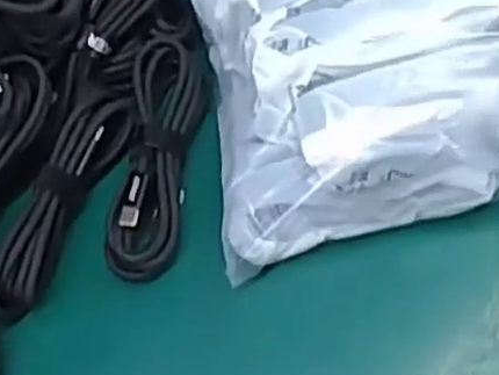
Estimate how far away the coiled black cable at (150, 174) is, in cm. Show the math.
Edge pixels: (177, 39), (137, 283)
Real size ≈ 11.2 cm
Apparent size = √((177 − 137)² + (283 − 39)²) = 247 px
Focal length ≈ 790 px
Depth = focal length × real size / apparent size = 790 × 11.2 / 247 = 35.8 cm
